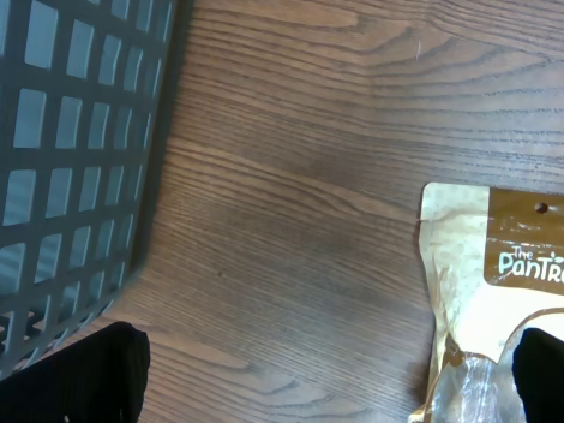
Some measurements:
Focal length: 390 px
would 8 cm of forward travel leave the gripper short of the brown PanTree pouch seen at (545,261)
Yes
quick check: the brown PanTree pouch left or right of the tool tip
Right
